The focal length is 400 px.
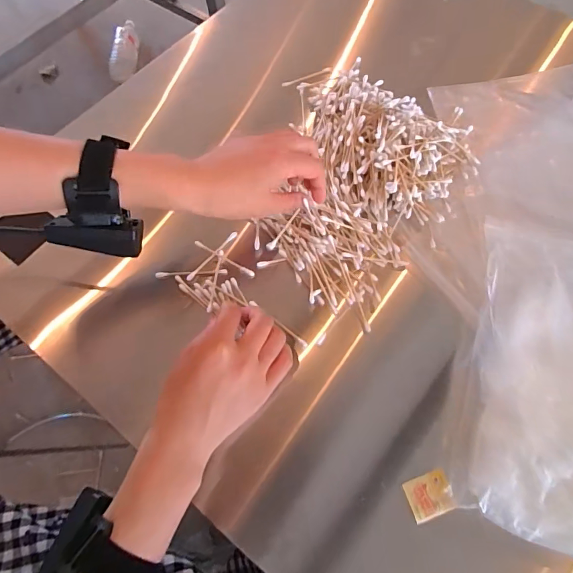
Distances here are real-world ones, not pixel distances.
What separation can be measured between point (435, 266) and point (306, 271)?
135 mm

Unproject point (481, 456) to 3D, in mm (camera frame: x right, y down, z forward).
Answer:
(154, 131, 323)

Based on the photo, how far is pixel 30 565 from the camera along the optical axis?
14.28 inches

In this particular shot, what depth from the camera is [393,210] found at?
0.440 metres

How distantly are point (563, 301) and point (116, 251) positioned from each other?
0.416 m

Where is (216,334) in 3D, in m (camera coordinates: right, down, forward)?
(-0.055, 0.036, 0.335)

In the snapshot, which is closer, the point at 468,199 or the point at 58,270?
the point at 468,199

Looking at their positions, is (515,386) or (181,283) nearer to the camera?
(515,386)

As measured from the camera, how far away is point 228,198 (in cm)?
32.6

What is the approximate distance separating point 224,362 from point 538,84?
518mm

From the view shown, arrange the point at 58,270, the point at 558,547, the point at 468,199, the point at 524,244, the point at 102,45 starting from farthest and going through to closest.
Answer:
the point at 102,45, the point at 58,270, the point at 468,199, the point at 524,244, the point at 558,547

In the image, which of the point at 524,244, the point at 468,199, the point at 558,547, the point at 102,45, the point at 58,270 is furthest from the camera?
the point at 102,45

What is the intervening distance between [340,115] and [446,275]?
0.718ft

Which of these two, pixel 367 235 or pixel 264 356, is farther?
pixel 367 235

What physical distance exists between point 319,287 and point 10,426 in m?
0.771

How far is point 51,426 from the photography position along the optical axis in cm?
86.1

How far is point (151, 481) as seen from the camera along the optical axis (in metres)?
0.306

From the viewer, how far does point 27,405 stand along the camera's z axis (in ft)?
2.883

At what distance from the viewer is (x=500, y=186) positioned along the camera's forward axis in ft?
1.496

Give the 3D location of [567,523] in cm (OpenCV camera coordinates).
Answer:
(21.2, 17.5, 31.1)

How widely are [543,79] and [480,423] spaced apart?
1.451 feet

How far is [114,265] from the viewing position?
0.568 meters

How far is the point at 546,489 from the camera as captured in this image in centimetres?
31.6
